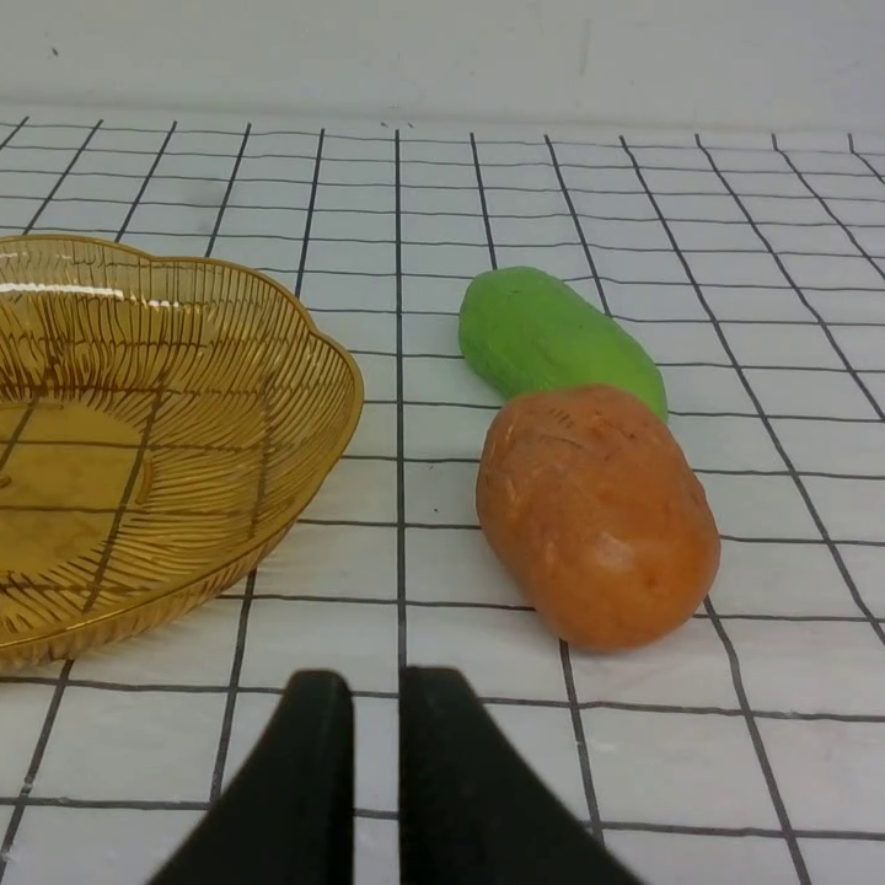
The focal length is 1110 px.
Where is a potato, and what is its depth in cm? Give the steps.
Pixel: (595, 518)
Edge pixels: (524, 396), (666, 633)
Size in pixels = √((666 - 524)² + (633 - 396)²) = 276 px
Real size ≈ 8.3 cm
Distance = focal length × real size / size in pixels = 1110 × 8.3 / 276 = 33.4 cm
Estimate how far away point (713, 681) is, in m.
0.324
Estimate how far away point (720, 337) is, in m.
0.505
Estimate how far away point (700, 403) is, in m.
0.456
